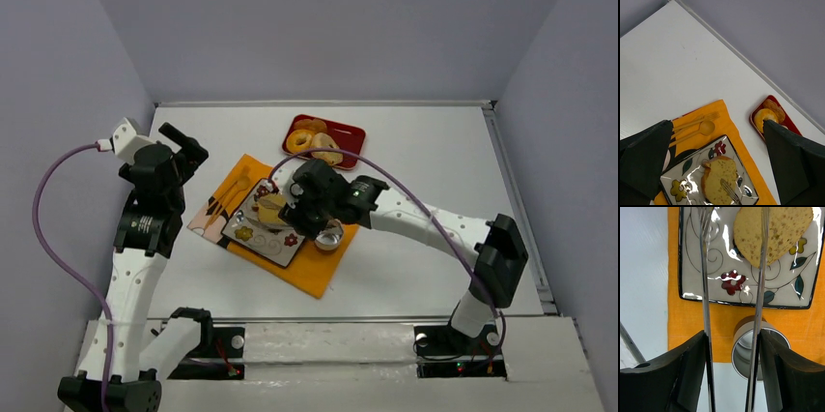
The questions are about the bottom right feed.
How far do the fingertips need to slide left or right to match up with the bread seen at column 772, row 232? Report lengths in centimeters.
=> To be in line with the bread seen at column 772, row 232, the fingertips should slide 5.2 centimeters right.
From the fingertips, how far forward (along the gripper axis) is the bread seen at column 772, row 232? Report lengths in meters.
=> Along the gripper's pointing direction, the bread seen at column 772, row 232 lies ahead of the fingertips by 0.150 meters.
